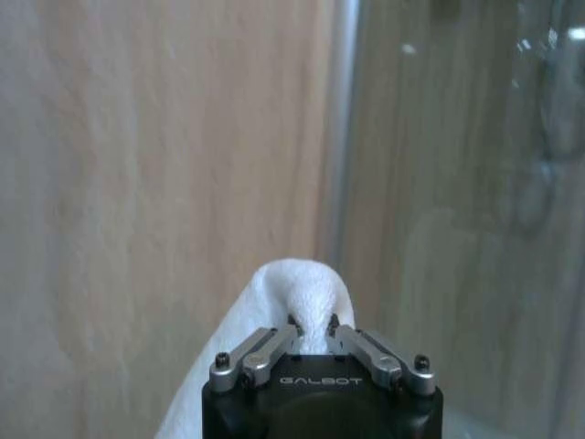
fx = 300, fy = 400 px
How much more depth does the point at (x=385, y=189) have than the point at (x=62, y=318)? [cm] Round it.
28 cm.

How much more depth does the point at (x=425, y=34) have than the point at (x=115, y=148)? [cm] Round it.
23 cm.

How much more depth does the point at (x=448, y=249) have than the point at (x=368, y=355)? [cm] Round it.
33 cm.

